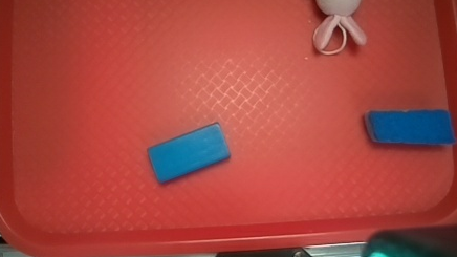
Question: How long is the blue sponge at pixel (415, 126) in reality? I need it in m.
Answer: 0.077 metres

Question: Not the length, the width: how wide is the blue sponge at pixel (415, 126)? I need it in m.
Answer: 0.029 metres

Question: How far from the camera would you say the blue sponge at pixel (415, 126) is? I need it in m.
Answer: 0.299 metres

